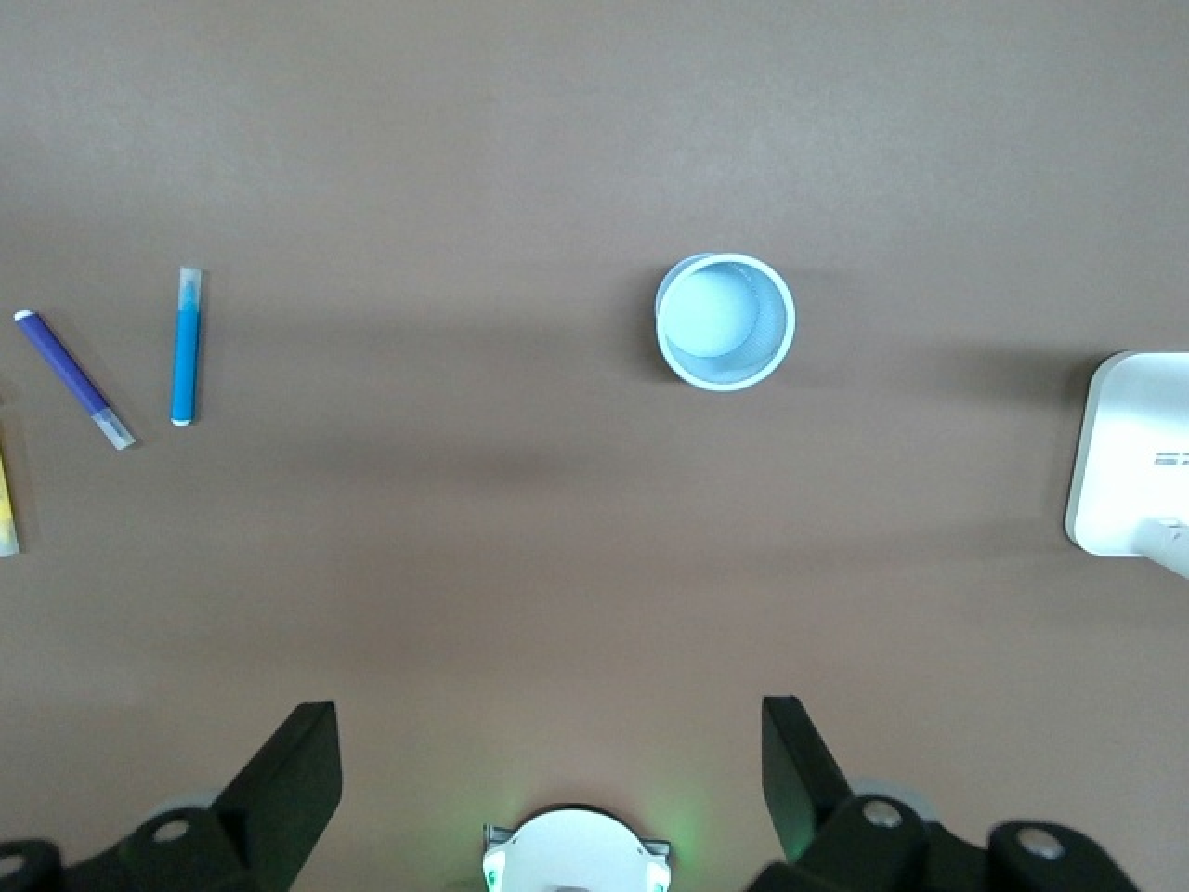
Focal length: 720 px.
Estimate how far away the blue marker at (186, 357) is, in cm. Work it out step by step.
Actual span ≈ 12.8 cm
Opposite edges: (182, 425), (192, 269)
Apparent span = √((192 - 182)² + (425 - 269)²) = 156 px
Depth = focal length · actual span / apparent span = 720 · 12.8 / 156 = 59.1 cm
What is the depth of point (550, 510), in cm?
61.6
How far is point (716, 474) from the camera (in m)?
0.60
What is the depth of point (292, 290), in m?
0.57
